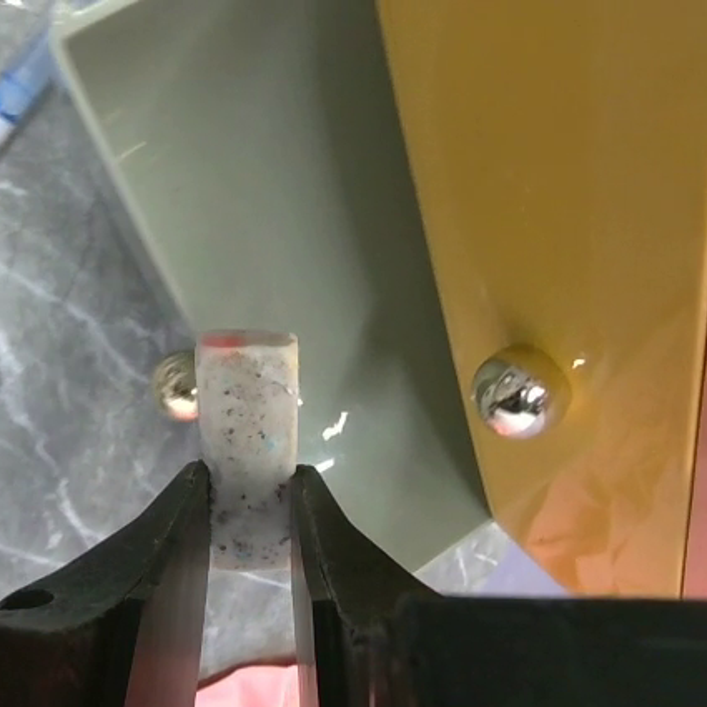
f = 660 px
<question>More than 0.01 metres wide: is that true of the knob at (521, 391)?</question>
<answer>Yes.</answer>
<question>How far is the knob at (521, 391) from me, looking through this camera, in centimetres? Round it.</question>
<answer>15 centimetres.</answer>
